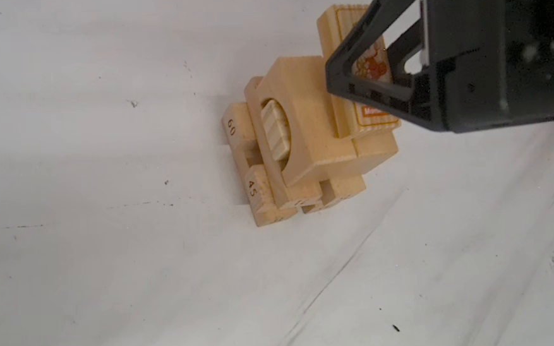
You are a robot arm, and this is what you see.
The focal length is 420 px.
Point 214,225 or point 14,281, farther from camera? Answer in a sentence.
Point 214,225 is the farther one.
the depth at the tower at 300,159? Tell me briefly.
230 mm or so.
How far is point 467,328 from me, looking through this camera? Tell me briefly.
328 mm.
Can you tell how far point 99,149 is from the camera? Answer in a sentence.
Its depth is about 246 mm.
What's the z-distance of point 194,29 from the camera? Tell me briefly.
315 mm from the camera.
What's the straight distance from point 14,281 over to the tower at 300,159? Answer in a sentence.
I'd say 160 mm.
